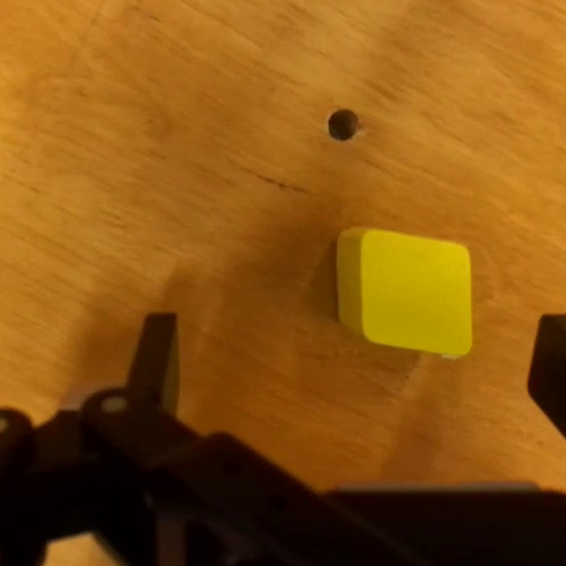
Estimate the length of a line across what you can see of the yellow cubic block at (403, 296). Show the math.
Real size ≈ 2.9 cm
Edges: (395, 345), (414, 236)
Apparent size = √((414 − 395)² + (345 − 236)²) = 111 px
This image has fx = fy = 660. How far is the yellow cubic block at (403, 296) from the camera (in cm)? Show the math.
Distance = focal length × real size / apparent size = 660 × 2.9 / 111 = 17.2 cm
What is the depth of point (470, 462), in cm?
20.3
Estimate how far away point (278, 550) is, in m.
0.07
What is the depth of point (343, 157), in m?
0.20
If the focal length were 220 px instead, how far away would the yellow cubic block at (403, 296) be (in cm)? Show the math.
Distance = focal length × real size / apparent size = 220 × 2.9 / 111 = 5.7 cm
